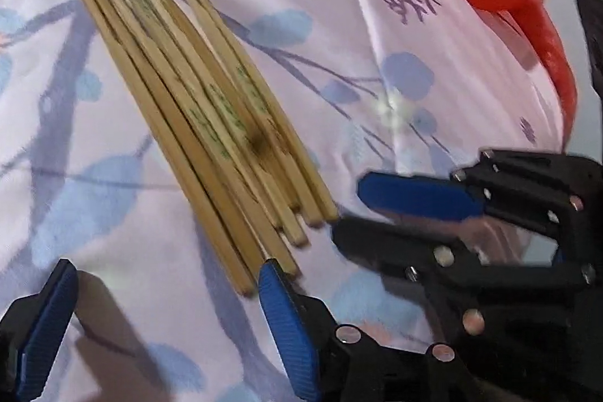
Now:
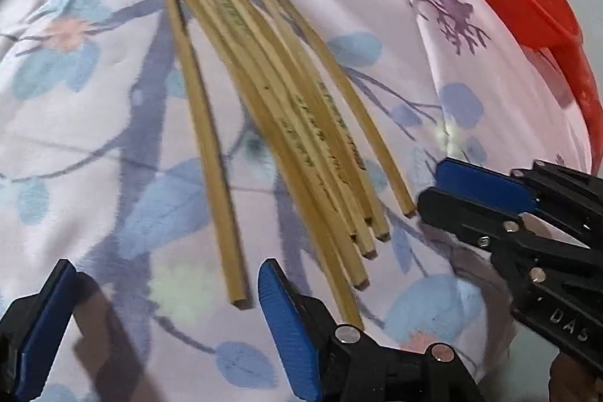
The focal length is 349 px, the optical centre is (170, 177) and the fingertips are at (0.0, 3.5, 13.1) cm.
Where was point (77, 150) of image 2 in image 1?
out of view
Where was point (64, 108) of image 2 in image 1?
out of view
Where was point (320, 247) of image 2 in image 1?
[240, 239]
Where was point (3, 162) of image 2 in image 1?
out of view
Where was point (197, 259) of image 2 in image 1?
[109, 262]
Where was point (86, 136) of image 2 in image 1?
out of view
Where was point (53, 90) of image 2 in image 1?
out of view
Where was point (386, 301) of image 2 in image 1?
[327, 290]
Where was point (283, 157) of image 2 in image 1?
[195, 150]
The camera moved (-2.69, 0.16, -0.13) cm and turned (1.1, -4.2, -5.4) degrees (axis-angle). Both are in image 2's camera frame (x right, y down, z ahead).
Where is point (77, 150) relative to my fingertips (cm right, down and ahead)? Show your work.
In image 1: out of view, so can't triangulate
Depth ~ 14.3 cm
Right of the camera = (x - centre x) * depth / focal length = (77 - 170) * 14.3 / 349 = -3.8 cm
Down from the camera = (y - centre y) * depth / focal length = (150 - 177) * 14.3 / 349 = -1.1 cm
Offset = (right, down, depth) - fingertips = (-3.8, -1.1, 14.3) - (0.0, 3.5, 13.1) = (-3.8, -4.6, 1.2) cm
If I closed now, would that point be between the fingertips? no
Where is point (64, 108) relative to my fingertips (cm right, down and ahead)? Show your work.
In image 1: out of view, so can't triangulate
Depth ~ 15.0 cm
Right of the camera ~ -4.7 cm
Down from the camera ~ -3.1 cm
Offset = (right, down, depth) - fingertips = (-4.7, -3.1, 15.0) - (0.0, 3.5, 13.1) = (-4.7, -6.6, 1.9) cm
If I closed now, would that point be between the fingertips? no
